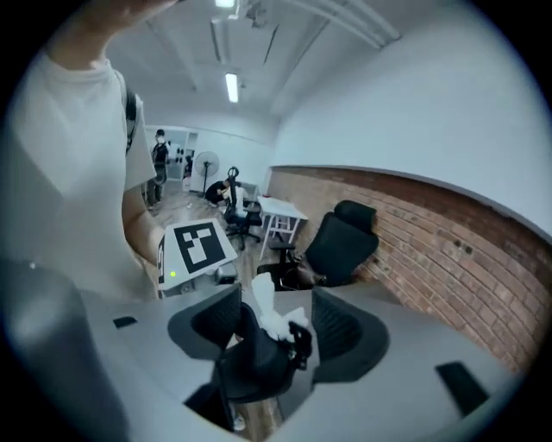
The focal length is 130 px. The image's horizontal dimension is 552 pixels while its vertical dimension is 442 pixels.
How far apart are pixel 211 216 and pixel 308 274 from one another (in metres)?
2.395

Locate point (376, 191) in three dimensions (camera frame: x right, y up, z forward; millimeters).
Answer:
(733, 228, 815)

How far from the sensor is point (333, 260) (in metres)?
0.903

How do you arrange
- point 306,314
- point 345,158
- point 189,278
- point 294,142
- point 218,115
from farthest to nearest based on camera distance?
1. point 218,115
2. point 294,142
3. point 345,158
4. point 306,314
5. point 189,278

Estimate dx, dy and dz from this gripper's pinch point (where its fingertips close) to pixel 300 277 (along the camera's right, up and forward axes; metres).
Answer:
(0.178, -0.365, 0.815)

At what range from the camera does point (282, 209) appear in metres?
1.672

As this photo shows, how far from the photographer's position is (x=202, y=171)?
334.8 centimetres

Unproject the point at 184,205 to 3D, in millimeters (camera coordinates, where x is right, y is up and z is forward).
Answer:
(-2251, 406, 2711)

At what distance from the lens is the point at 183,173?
11.688ft

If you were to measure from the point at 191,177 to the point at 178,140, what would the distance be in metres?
1.398

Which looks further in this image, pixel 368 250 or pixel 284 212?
pixel 284 212

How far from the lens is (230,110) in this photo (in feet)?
9.648

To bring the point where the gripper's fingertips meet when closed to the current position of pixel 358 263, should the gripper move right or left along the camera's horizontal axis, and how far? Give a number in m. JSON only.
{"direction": "right", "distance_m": 0.537}

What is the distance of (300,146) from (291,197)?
33.58 inches

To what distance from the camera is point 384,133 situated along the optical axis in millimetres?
622

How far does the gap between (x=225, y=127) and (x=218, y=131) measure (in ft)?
0.771

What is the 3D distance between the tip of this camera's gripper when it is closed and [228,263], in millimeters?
68

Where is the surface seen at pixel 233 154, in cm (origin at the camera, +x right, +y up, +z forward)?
(-131.0, 197.3, 346.3)

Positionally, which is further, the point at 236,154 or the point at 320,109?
the point at 236,154

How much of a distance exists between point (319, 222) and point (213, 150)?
365.5 cm

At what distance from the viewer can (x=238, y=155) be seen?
11.494ft

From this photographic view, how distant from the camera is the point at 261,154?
364.9cm

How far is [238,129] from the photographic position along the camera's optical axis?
10.567 ft

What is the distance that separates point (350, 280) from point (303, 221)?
1021mm

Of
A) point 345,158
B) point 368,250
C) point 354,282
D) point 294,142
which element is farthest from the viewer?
point 294,142

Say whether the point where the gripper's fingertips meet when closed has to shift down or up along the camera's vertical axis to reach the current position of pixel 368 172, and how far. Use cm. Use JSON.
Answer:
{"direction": "up", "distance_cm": 45.5}

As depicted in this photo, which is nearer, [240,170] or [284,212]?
[284,212]
